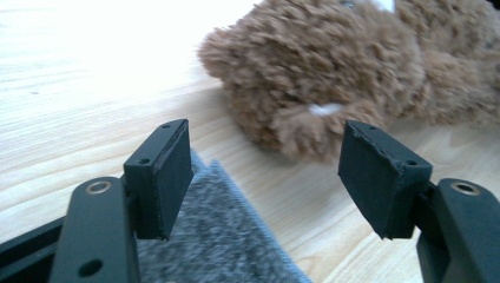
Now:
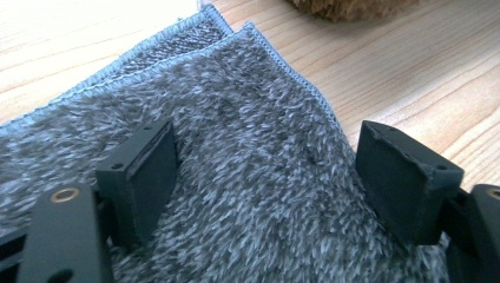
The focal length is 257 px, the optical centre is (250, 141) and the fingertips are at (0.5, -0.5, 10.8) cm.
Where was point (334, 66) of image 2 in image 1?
[275, 188]
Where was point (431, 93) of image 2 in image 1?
[339, 211]
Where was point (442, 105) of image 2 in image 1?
[346, 221]
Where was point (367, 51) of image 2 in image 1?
[298, 176]
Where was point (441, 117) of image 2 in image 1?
[344, 230]
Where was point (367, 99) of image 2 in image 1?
[296, 216]
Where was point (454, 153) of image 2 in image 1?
[351, 259]
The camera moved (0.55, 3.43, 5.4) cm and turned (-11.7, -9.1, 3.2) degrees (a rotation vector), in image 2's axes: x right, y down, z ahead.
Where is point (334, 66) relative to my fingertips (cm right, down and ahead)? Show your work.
Same point in image 1: (275, 188)
Lens distortion: small
With the camera's turn undone = (275, 188) rotated by (11.7, 9.1, -3.2) degrees = (318, 133)
Parallax in y = 133 - 66 = 67 px
Pixels from centre = 133 - 141 = -8 px
Depth = (focal length × move down - pixels from centre × move ahead) / parallax = (257 × 3.43 - (-8) × 5.4) / 67 = (881.51 - (-43.2)) / 67 = 924.71 / 67 = 13.8 cm
Right of the camera = (x - centre x) × depth / focal length = (334 - 250) × 13.8 / 257 = 4.5 cm
Down from the camera = (y - centre y) × depth / focal length = (66 - 141) × 13.8 / 257 = -4.0 cm
From the fingertips = (right, down, depth) - fingertips = (4.5, -4.0, 13.8) - (0.5, -0.5, 10.8) = (4.0, -3.5, 3.0) cm
Would the fingertips close on that exact spot? no
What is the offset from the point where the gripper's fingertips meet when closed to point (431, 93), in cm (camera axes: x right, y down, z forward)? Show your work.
Same point in image 1: (339, 211)
Lens distortion: small
With the camera's turn undone = (339, 211) rotated by (11.7, 9.1, -3.2) degrees = (387, 153)
Parallax in y = 153 - 93 = 60 px
Pixels from centre = 153 - 141 = 12 px
Depth = (focal length × move down - pixels from centre × move ahead) / parallax = (257 × 3.43 - 12 × 5.4) / 60 = (881.51 - 64.8) / 60 = 816.71 / 60 = 13.6 cm
Right of the camera = (x - centre x) × depth / focal length = (431 - 250) × 13.6 / 257 = 9.6 cm
Down from the camera = (y - centre y) × depth / focal length = (93 - 141) × 13.6 / 257 = -2.5 cm
From the fingertips = (right, down, depth) - fingertips = (9.6, -2.5, 13.6) - (0.5, -0.5, 10.8) = (9.1, -2.0, 2.8) cm
Would the fingertips close on that exact spot? no
